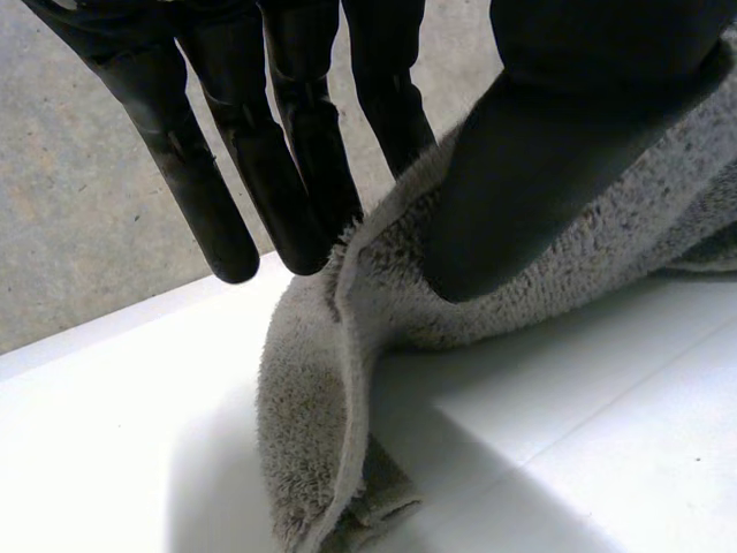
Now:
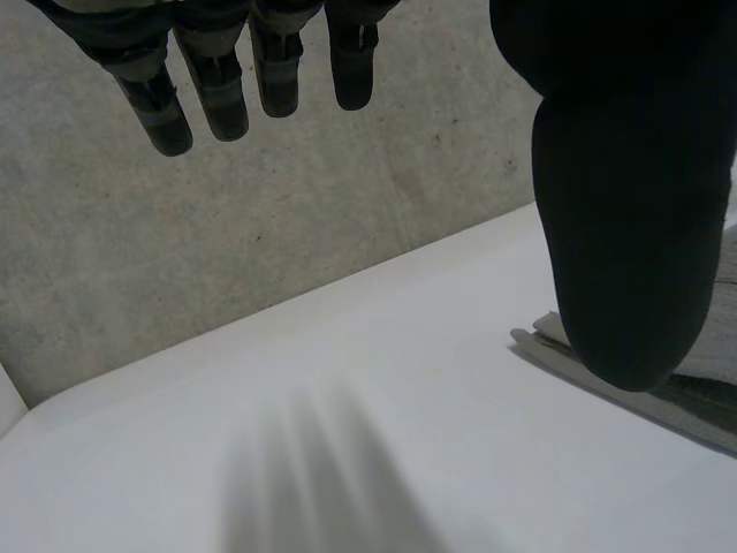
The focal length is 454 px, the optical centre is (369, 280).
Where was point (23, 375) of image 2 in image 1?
out of view
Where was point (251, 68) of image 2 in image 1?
hidden
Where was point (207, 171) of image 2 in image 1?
[69, 136]
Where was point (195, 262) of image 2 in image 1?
[56, 244]
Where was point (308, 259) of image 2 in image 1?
[197, 243]
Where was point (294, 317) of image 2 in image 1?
[173, 305]
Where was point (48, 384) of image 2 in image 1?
out of view
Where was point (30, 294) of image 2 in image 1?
out of view
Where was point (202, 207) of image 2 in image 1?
[63, 180]
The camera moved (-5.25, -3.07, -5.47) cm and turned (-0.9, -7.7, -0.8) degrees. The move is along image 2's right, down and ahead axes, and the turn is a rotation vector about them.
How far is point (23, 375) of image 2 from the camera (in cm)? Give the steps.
Same point in image 1: out of view, so can't triangulate
Depth ≈ 58.4 cm
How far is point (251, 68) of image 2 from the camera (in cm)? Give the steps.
Same point in image 1: hidden, so can't triangulate
Depth ≈ 60.4 cm
